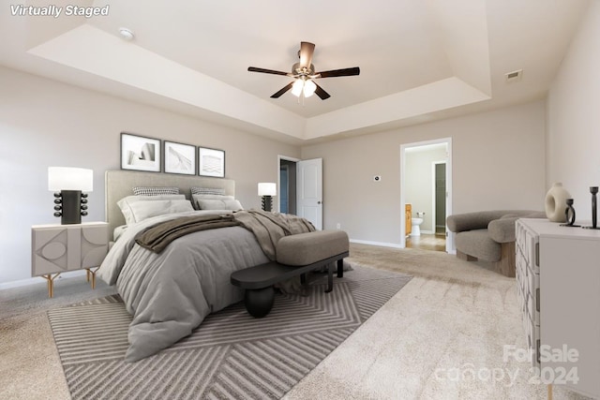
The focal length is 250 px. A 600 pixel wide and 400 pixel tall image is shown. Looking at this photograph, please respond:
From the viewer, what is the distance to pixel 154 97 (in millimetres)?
3475

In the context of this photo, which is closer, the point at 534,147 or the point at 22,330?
the point at 22,330

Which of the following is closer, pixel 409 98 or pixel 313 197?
pixel 409 98

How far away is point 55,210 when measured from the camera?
2748 millimetres

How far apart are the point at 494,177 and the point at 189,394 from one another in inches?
189

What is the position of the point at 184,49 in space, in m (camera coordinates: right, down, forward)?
(-1.42, -1.85, 3.03)

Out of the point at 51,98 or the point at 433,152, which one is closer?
the point at 51,98

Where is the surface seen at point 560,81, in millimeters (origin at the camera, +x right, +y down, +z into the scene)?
(2868, -1313, 2727)

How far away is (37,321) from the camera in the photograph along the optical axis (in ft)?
6.20

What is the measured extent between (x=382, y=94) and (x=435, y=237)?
12.9ft

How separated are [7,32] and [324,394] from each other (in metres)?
3.80

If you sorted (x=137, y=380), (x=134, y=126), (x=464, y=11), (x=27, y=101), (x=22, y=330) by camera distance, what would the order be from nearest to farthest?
1. (x=137, y=380)
2. (x=22, y=330)
3. (x=464, y=11)
4. (x=27, y=101)
5. (x=134, y=126)

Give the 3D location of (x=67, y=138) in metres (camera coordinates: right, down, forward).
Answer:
(-2.86, -0.76, 3.03)

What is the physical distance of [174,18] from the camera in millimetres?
2516

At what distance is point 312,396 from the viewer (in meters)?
1.17

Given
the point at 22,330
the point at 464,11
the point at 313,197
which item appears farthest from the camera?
the point at 313,197

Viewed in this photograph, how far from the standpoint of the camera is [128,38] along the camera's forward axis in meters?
2.82

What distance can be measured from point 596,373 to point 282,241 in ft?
6.14

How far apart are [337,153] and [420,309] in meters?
4.25

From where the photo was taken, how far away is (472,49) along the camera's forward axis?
2.60 metres

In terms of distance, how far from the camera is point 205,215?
2582 millimetres

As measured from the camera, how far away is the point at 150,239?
203 cm

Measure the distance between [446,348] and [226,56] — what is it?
146 inches
